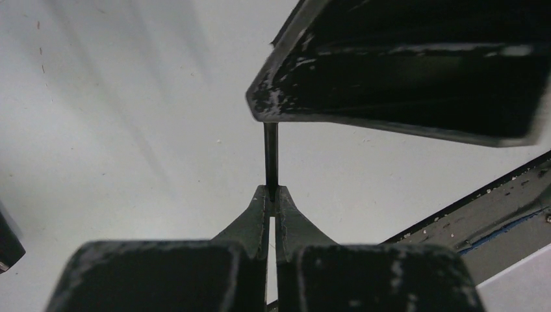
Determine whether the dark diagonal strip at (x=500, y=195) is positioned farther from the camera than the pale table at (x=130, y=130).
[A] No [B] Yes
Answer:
B
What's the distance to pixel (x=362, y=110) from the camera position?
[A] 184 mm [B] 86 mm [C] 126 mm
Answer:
B
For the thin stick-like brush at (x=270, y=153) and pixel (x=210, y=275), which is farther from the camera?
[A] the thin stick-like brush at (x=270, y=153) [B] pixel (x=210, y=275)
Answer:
A
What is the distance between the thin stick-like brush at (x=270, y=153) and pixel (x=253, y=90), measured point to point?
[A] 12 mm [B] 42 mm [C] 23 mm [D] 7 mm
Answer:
B
